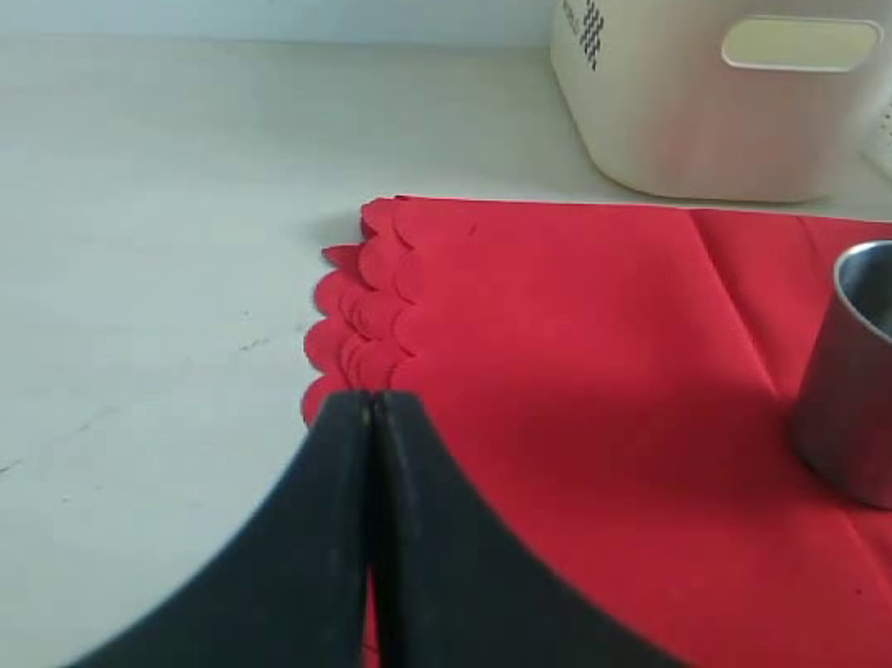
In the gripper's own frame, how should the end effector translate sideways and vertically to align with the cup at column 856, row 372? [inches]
Move the gripper 6.5 in right and 2.8 in down.

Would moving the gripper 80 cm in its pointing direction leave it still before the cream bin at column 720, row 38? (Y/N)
N.

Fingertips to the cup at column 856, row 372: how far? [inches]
approx 9.1 in

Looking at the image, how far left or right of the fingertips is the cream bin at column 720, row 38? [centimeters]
18.0 cm right, more or less.

